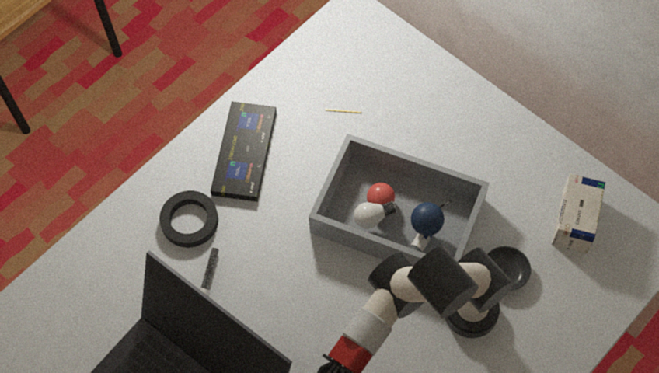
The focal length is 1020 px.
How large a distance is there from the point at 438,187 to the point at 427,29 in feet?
1.74

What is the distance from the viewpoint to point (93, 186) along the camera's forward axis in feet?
9.96

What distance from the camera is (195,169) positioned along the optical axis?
6.885 feet

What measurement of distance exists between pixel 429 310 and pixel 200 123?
0.63 meters

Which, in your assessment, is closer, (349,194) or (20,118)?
(349,194)

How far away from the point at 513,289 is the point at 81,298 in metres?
0.83

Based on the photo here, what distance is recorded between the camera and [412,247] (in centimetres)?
199.6

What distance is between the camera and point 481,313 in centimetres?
186.4

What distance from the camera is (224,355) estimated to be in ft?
5.96

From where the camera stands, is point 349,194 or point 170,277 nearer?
point 170,277

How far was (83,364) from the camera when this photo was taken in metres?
1.91

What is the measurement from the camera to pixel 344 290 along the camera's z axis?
1.97 metres

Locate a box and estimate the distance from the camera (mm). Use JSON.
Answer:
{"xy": [243, 151], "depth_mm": 2090}

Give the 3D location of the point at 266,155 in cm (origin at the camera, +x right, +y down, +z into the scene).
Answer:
(-13.0, -6.3, 208.9)

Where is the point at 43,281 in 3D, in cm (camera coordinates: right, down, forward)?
(-56.1, 18.7, 199.3)

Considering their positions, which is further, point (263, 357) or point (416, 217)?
point (416, 217)

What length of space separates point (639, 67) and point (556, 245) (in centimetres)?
37.8

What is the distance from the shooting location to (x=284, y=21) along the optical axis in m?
3.29
